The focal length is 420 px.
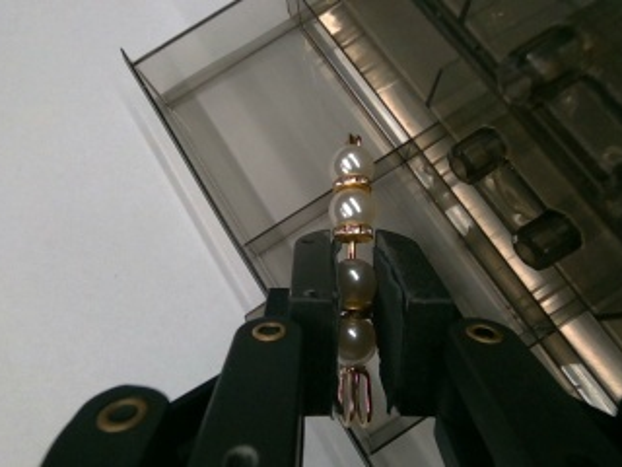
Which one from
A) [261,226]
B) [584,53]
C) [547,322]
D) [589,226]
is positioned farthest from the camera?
[261,226]

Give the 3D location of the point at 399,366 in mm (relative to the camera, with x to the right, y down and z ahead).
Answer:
(15, 23, 72)

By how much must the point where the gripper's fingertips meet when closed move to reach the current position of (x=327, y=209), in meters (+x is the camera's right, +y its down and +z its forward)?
(-0.002, -0.015, 0.042)

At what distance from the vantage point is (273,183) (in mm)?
159

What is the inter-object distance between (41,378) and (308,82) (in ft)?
0.48

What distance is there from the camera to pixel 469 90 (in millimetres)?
100

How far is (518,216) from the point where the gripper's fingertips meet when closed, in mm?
44

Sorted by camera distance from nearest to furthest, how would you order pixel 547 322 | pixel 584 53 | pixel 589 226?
pixel 584 53 < pixel 589 226 < pixel 547 322

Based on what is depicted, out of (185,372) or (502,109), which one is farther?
(185,372)

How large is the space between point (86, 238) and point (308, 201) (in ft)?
0.28

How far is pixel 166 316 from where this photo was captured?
0.489 ft

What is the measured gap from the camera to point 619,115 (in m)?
0.07

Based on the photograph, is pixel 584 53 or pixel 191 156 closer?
pixel 584 53

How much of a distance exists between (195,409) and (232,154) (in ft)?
0.38

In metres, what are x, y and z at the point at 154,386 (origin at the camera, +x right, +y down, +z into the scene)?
(-0.053, 0.052, 0.143)

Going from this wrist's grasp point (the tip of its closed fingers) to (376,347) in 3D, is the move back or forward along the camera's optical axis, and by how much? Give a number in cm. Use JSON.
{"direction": "back", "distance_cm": 2.5}

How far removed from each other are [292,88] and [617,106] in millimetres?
122

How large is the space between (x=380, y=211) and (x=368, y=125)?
3.5 cm

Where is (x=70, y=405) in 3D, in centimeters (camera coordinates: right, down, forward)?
(-8.2, 5.9, 14.4)

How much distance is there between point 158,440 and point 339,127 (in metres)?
0.13

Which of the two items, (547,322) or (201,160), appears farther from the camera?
(201,160)

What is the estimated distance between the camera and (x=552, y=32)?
6.9 cm

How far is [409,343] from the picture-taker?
0.232 ft

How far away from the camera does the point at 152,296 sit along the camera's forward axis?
5.95 inches

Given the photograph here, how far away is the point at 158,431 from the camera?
54 millimetres

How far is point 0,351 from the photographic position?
0.15 m

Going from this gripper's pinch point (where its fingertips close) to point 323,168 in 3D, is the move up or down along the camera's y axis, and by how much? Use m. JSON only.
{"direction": "up", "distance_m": 0.031}
